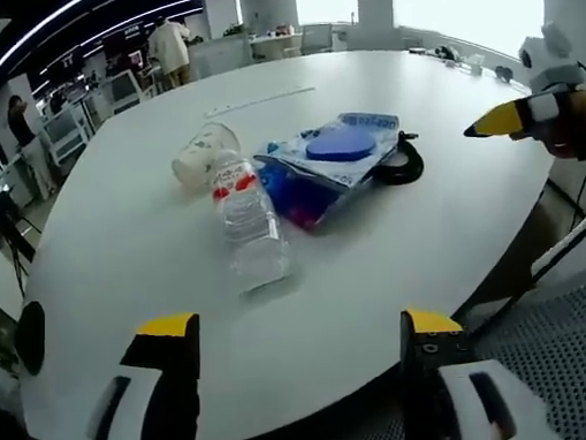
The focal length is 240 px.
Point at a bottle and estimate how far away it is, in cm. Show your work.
Pixel: (243, 222)
Opposite edges: (224, 224), (271, 207)
Span in the image = sqrt((271 - 224)^2 + (224 - 207)^2) = 50 px
True span: about 4.3 cm
Depth = focal length * true span / span in the image = 240 * 4.3 / 50 = 20.6 cm
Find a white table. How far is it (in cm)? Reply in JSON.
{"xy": [130, 234], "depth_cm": 26.3}
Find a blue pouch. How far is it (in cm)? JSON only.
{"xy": [329, 156], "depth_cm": 25.9}
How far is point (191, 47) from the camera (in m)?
1.336
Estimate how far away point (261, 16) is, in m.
4.462
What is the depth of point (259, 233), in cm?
19.4
